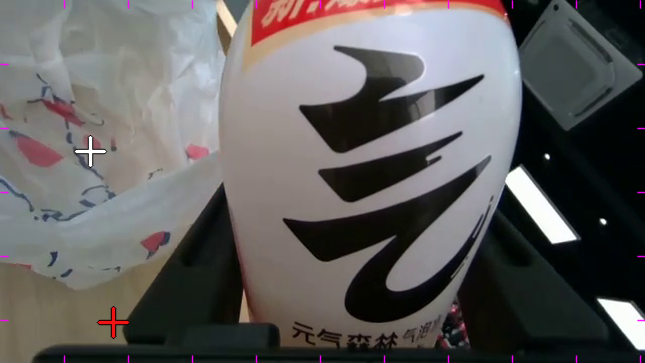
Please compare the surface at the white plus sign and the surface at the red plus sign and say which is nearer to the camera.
the surface at the red plus sign
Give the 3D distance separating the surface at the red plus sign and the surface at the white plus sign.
139 mm
